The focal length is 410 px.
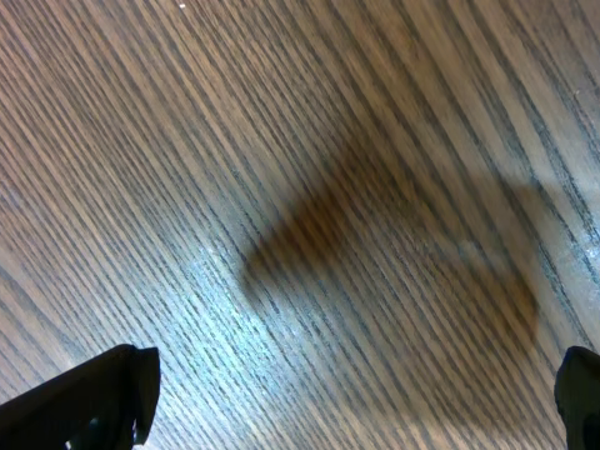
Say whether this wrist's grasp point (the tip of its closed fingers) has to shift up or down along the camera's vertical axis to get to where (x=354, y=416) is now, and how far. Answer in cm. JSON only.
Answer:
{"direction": "down", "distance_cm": 2.6}

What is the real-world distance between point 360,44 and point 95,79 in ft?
0.249

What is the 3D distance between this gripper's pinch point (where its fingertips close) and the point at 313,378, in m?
0.034

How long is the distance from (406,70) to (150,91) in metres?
0.070

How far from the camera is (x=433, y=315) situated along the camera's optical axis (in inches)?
4.39

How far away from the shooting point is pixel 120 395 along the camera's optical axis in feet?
0.292

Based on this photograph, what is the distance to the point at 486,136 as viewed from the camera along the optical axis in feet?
0.320

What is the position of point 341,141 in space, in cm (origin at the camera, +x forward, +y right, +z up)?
(10.7, 1.1, 2.2)

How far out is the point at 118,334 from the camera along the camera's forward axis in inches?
5.52

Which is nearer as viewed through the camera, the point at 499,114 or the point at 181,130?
the point at 499,114

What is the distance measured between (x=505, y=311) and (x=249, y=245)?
0.075 metres

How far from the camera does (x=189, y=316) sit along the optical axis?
13.2 cm

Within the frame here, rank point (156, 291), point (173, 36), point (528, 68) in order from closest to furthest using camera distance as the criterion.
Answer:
1. point (528, 68)
2. point (173, 36)
3. point (156, 291)

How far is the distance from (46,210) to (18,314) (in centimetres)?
4.1

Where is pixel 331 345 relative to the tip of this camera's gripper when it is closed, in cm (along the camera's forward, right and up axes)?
(2.7, 0.1, -0.2)

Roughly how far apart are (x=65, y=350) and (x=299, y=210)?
0.099 m

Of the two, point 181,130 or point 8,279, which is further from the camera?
point 8,279

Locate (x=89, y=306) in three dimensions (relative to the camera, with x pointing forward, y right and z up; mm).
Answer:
(140, -69, -27)

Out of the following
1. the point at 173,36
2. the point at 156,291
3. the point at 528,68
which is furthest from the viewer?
the point at 156,291

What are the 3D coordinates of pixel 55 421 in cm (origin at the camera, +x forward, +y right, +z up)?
(7.1, -4.0, -3.3)

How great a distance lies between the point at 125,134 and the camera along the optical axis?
0.402 feet

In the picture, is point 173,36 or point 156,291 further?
point 156,291

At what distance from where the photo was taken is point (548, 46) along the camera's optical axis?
0.090 m

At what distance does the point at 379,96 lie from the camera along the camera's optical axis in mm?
102

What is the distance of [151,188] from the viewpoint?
124 millimetres

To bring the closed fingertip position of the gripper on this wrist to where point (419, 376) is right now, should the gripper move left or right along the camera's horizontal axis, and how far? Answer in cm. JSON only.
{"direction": "right", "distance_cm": 2.7}

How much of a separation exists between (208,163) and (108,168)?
32mm
